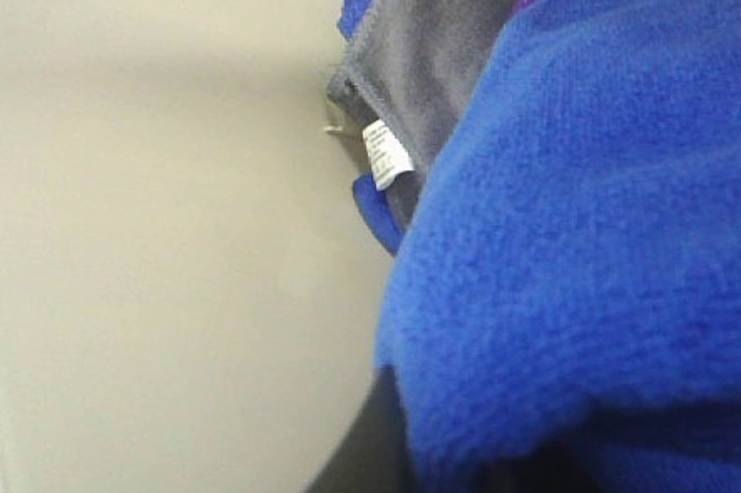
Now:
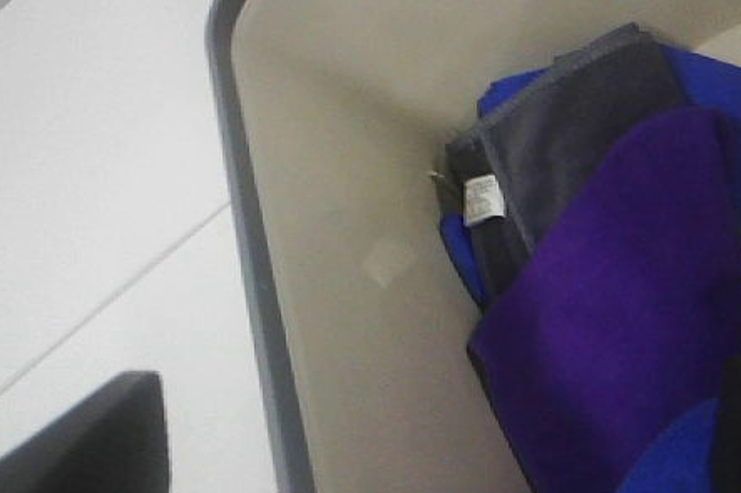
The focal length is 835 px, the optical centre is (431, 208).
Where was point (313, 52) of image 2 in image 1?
[72, 50]
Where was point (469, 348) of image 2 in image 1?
hidden
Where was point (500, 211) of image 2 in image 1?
[407, 164]
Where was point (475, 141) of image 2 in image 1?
[346, 81]
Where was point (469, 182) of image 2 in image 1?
[365, 133]
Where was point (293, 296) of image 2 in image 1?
[28, 482]
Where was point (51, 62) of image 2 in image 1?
out of view
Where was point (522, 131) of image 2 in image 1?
[393, 51]
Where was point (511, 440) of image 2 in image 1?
hidden
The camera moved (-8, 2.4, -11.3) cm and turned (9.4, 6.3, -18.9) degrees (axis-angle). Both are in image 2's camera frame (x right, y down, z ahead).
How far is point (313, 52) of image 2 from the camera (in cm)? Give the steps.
Match in image 1: (72, 50)
Lens distortion: small
With the camera's turn undone = (72, 50) rotated by (-9.4, -6.3, 18.9) degrees = (23, 58)
Parallax in x = 23 - 313 = -290 px
Pixels from centre = 23 - 431 = -408 px
Depth = (focal length · move right - pixels from centre · move ahead) / parallax = (835 · (-8) - (-408) · (-11.3)) / (-290) = (-6680 - 4610.4) / (-290) = -11290.4 / (-290) = 38.9 cm
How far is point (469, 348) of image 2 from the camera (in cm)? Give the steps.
Match in image 1: hidden, so can't triangulate
Depth ≈ 37.8 cm
